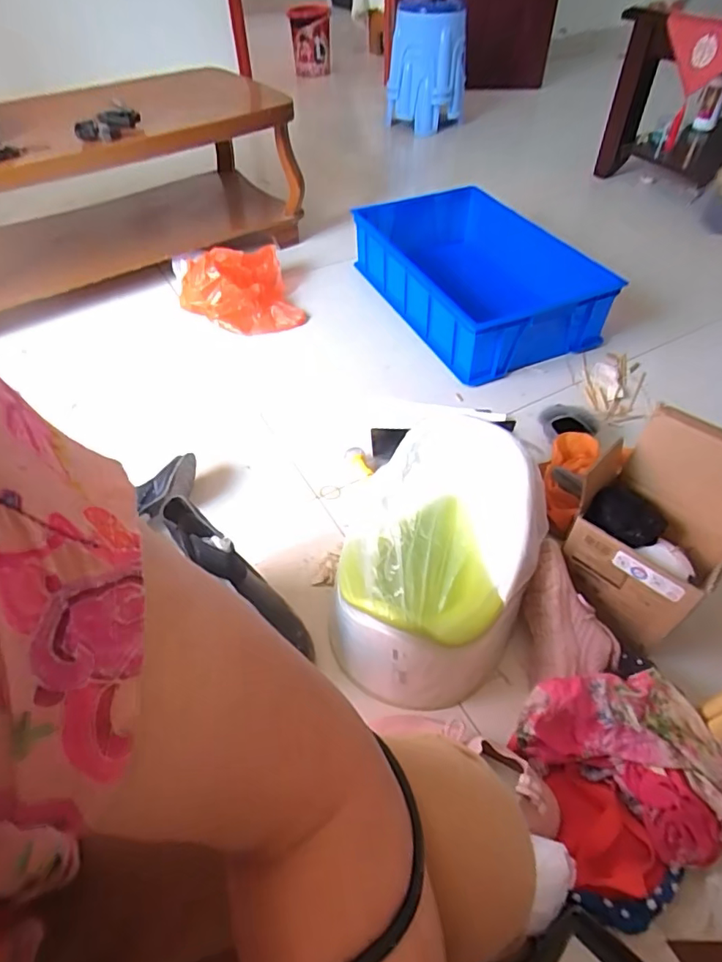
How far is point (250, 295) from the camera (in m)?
1.376
